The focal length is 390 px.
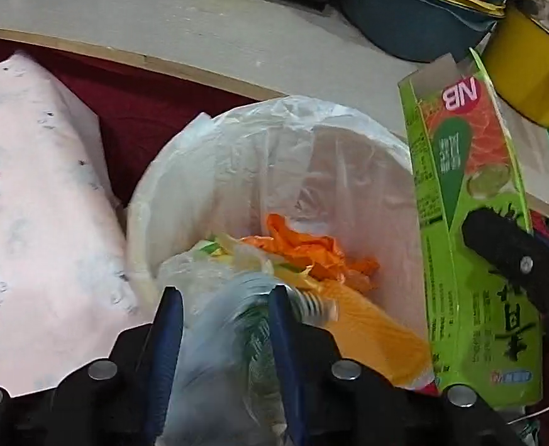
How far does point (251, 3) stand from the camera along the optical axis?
445mm

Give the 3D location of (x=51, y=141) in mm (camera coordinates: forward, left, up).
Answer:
(285, 189, 68)

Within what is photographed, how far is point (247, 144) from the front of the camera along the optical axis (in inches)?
13.46

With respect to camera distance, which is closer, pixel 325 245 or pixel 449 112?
pixel 449 112

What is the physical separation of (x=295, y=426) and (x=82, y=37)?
41.5cm

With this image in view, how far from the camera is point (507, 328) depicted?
13.1 cm

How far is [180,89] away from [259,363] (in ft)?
1.037

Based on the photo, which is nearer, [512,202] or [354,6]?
[512,202]

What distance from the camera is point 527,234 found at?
0.402 ft

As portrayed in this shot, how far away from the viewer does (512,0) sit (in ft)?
1.233

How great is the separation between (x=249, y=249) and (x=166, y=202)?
7.6 cm

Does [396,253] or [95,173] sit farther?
[396,253]

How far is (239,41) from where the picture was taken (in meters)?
0.378

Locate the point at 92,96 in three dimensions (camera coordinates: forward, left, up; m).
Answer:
(0.516, 0.273, 0.190)

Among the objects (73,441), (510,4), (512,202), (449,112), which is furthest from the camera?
(510,4)

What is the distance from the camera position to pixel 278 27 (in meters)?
0.414

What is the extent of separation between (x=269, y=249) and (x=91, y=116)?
11.70 inches

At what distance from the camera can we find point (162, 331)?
9.7 centimetres

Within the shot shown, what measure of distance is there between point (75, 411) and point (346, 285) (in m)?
0.265

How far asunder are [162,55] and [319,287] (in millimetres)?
257

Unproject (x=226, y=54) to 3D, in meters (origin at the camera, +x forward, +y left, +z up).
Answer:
(0.358, 0.045, 0.167)

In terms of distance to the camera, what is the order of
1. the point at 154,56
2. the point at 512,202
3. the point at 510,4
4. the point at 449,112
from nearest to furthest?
1. the point at 512,202
2. the point at 449,112
3. the point at 154,56
4. the point at 510,4

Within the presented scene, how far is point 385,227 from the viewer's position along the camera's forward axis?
0.365 meters
